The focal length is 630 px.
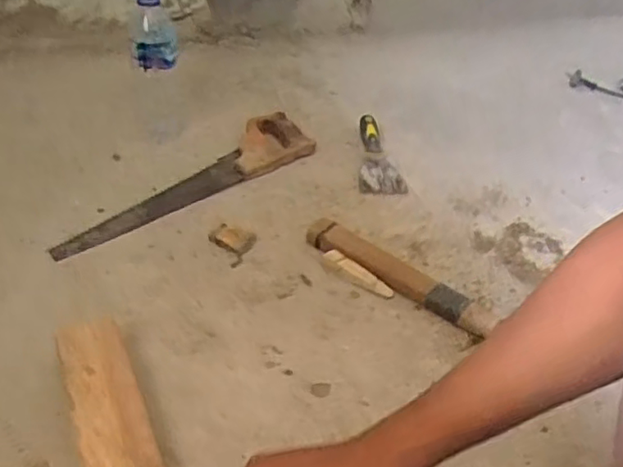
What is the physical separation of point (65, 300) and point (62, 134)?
345 millimetres

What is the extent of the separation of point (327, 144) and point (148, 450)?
618mm

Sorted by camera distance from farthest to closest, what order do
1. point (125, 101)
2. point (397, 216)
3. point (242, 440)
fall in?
point (125, 101), point (397, 216), point (242, 440)

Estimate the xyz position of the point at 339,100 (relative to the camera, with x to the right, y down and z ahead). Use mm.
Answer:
(53, -249, 1173)

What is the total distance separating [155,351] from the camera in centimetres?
64.3

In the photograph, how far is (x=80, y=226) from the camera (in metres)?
0.793

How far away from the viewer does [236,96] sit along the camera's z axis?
3.708 ft

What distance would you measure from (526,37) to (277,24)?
0.642 meters

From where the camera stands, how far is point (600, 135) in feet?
3.779

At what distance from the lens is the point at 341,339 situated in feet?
2.270

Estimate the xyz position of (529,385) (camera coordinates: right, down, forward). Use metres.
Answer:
(0.131, 0.092, 0.378)

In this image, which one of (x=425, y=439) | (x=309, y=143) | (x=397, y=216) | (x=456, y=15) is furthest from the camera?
(x=456, y=15)

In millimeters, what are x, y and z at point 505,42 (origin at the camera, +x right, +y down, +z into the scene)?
(461, -455, 1492)

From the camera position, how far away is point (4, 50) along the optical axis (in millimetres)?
1113

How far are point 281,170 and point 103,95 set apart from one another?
417 millimetres

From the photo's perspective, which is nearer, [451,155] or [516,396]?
[516,396]

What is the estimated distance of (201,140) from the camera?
39.89 inches

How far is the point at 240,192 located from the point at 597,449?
1.791 ft

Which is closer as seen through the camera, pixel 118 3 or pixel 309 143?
pixel 309 143

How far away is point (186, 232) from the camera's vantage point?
0.812 m

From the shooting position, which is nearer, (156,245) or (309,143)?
(156,245)

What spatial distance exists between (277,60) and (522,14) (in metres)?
0.672

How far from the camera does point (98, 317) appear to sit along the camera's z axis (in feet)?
2.246
